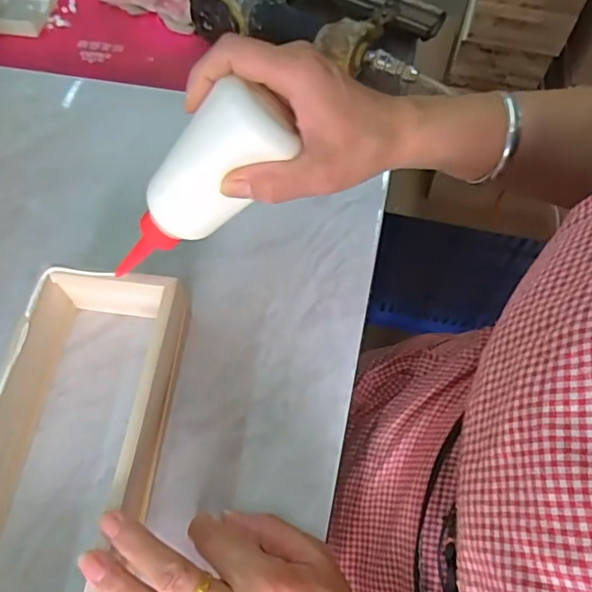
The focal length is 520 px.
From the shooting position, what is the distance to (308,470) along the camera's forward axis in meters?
0.363

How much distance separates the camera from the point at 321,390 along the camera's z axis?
38.6 centimetres

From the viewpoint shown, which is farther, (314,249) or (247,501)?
(314,249)

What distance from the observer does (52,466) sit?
14.20 inches

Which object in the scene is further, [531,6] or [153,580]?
[531,6]

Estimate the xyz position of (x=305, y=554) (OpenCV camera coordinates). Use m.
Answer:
(0.005, 0.156, 0.311)

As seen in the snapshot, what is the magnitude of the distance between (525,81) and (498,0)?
0.334ft

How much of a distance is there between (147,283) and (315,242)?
15.3 centimetres

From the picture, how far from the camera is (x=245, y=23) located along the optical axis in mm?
561

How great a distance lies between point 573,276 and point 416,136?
0.146 metres

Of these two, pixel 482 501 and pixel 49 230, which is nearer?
pixel 482 501

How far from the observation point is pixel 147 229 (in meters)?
0.347

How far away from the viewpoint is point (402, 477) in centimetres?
35.8

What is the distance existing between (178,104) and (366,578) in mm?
456

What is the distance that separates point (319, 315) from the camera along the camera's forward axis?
41.7 centimetres

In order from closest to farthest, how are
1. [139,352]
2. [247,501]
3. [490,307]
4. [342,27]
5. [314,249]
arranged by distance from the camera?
[247,501] → [139,352] → [314,249] → [342,27] → [490,307]

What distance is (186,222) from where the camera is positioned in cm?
33.1

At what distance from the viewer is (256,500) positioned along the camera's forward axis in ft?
1.155

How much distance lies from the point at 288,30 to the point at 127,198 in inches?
10.85

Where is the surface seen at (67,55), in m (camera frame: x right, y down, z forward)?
(-0.269, -0.283, 0.606)

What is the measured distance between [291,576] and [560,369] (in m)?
0.186

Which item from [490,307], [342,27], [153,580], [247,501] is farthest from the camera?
[490,307]

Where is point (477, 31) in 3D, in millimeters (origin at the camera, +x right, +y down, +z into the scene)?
(202, -294, 588)
